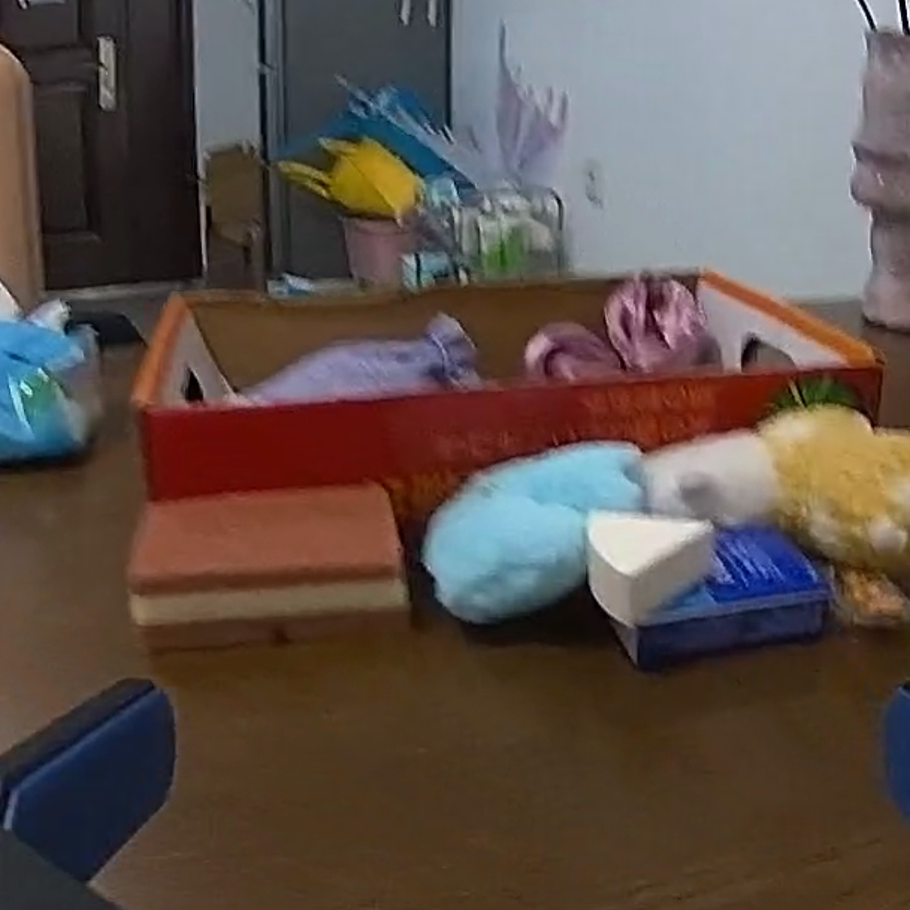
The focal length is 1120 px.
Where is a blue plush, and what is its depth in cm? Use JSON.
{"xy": [525, 532], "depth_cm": 38.0}
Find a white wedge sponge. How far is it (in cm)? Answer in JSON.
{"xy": [647, 562], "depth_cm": 35.3}
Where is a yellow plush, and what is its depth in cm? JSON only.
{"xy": [861, 487], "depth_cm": 39.8}
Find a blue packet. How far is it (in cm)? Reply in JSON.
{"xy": [734, 614], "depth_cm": 37.1}
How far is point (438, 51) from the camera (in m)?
3.148
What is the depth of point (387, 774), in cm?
30.9
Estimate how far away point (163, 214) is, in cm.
465.2
